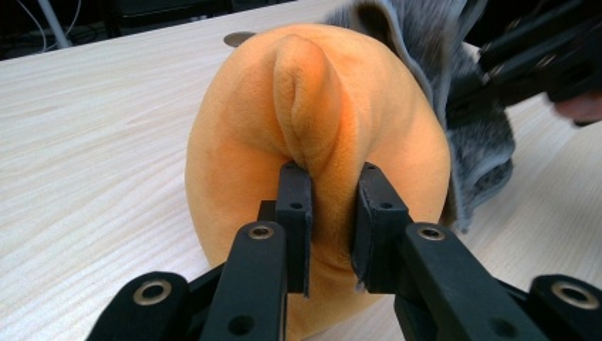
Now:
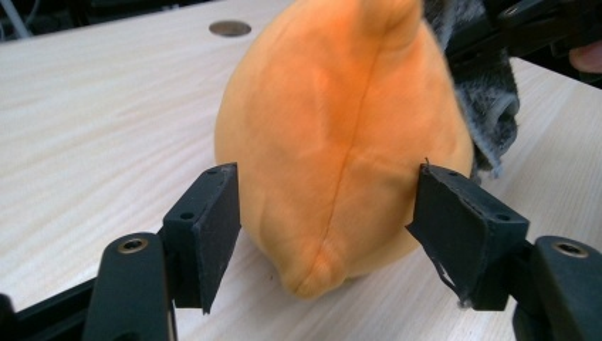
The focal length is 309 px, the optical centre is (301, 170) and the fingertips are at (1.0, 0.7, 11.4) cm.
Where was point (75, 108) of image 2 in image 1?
[92, 115]
